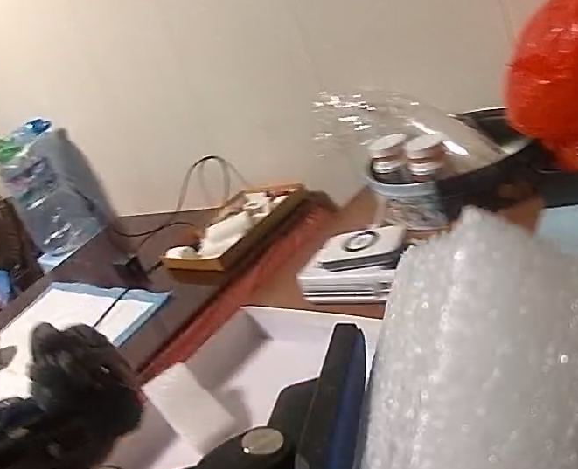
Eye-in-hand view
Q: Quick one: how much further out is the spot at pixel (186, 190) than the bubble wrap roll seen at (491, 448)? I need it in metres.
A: approx. 1.41m
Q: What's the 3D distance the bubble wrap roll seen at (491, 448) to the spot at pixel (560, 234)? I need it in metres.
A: approx. 0.54m
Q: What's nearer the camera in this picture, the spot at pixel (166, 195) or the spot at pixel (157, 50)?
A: the spot at pixel (157, 50)
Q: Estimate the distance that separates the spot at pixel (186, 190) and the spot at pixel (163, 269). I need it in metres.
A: approx. 0.38m
